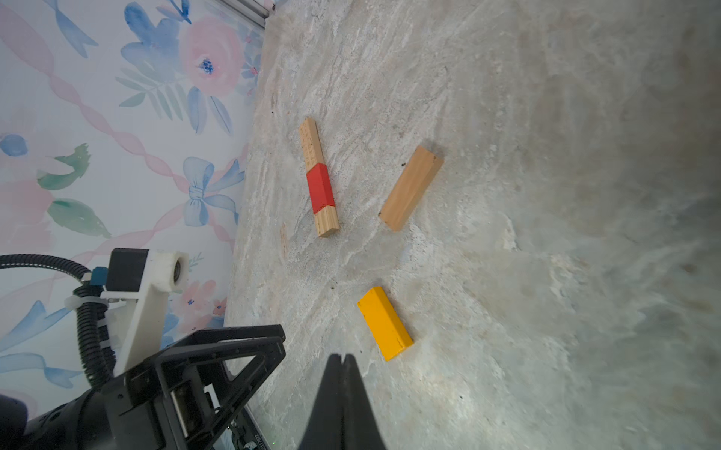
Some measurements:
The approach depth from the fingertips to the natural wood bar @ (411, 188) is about 17 centimetres.
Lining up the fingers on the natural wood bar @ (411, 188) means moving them 6 centimetres to the right and 1 centimetre up.
